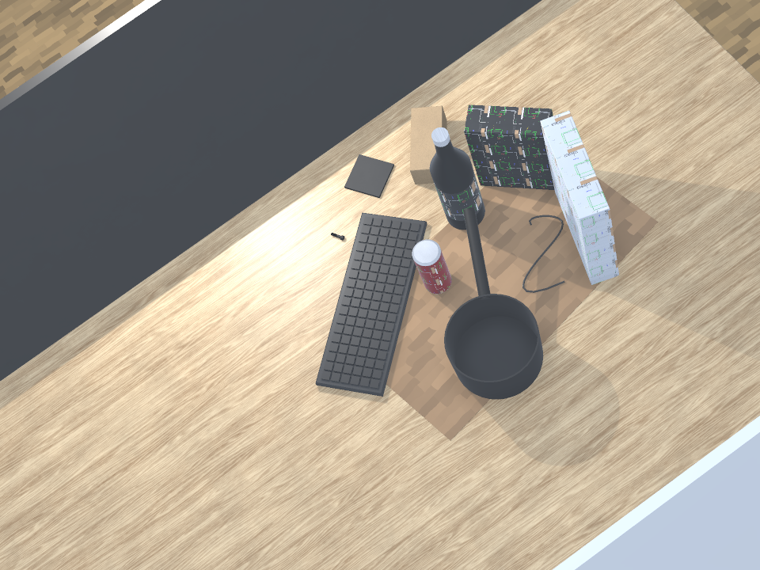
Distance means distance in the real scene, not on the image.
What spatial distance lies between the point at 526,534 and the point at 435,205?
675mm

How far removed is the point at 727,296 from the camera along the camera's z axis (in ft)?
9.047

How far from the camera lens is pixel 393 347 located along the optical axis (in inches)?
111.56

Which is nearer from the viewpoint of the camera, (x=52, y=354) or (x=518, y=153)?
(x=518, y=153)

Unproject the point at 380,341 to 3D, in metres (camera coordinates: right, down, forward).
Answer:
(0.001, 0.105, 2.842)

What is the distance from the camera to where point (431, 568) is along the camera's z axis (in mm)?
2662

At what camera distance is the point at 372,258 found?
2917 millimetres

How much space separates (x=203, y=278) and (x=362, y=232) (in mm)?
326

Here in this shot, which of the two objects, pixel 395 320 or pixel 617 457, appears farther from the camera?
pixel 395 320

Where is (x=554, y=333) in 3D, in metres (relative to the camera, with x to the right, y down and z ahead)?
(0.319, 0.089, 2.795)

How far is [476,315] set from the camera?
280.6 centimetres

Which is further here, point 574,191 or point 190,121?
point 190,121

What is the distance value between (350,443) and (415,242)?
408mm

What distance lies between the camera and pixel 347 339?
285.4 cm

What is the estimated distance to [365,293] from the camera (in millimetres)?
2886

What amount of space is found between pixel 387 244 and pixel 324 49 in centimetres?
45.1

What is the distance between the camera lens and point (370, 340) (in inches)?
112.08
